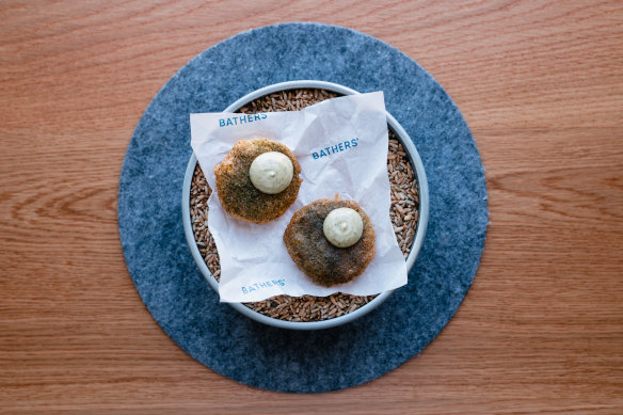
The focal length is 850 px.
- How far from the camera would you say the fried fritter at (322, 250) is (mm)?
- Approximately 762 millimetres.
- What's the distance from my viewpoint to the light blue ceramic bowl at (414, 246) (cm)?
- Approximately 77 centimetres.
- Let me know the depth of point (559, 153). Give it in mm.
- Approximately 846 millimetres.
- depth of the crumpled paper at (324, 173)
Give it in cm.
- Approximately 78 centimetres.
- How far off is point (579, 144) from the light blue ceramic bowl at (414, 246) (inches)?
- Approximately 8 inches.
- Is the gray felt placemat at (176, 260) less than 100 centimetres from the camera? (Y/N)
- Y.
